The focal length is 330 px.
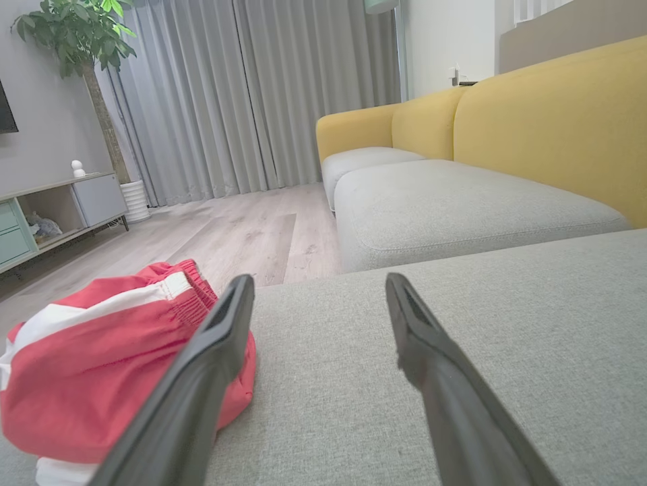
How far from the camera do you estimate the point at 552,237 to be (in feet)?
2.074

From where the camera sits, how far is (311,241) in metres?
1.827

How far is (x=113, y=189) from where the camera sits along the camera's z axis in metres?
2.591

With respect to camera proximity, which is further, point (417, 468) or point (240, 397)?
point (240, 397)

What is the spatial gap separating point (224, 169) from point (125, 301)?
12.138 feet

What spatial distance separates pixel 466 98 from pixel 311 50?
241.3cm

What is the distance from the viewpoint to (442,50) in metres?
2.347

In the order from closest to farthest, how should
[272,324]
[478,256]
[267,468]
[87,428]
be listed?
[87,428] → [267,468] → [272,324] → [478,256]

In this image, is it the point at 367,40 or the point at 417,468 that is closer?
the point at 417,468

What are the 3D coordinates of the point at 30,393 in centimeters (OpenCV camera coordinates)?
(-16.0, 8.2, 16.7)

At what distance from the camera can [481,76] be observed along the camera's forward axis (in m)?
1.867

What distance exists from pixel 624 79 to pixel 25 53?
11.201 ft

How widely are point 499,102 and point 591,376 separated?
1.231 metres

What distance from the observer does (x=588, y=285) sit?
32.6cm

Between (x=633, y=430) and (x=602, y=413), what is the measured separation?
0.054 feet

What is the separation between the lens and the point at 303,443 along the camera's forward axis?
0.694ft

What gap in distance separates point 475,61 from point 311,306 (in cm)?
207.8

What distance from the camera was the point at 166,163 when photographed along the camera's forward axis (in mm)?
3610

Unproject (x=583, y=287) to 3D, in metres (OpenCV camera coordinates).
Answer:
(0.258, 0.045, 0.323)

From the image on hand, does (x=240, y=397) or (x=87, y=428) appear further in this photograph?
(x=240, y=397)

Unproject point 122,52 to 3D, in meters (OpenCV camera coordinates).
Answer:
(-1.643, -1.560, 2.669)

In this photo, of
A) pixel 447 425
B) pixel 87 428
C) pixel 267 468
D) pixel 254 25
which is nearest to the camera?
pixel 447 425

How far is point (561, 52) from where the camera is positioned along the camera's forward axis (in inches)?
50.22
